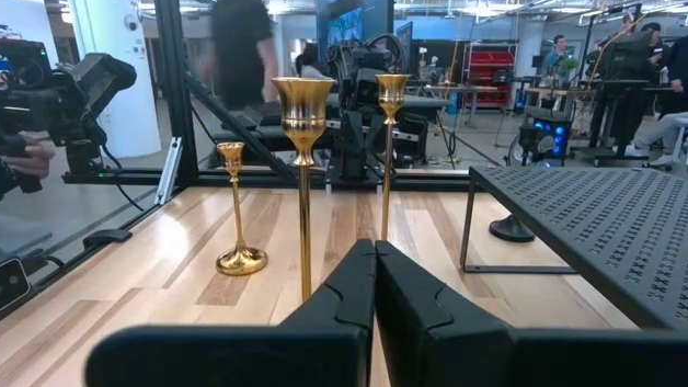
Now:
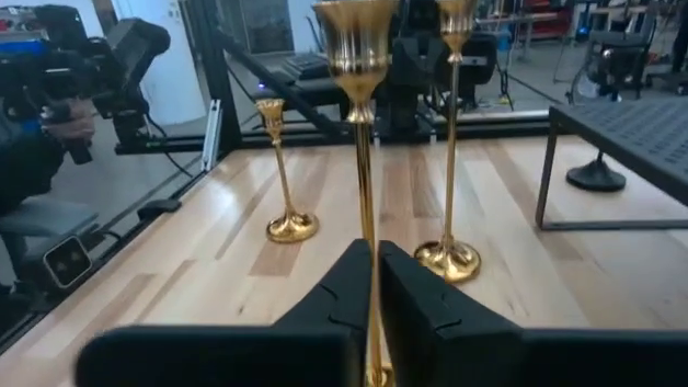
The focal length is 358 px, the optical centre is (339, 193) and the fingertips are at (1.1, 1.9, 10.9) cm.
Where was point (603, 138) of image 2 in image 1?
[505, 197]
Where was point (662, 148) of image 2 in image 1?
[551, 208]
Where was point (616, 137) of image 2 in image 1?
[515, 197]
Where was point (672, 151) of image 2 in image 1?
[558, 213]
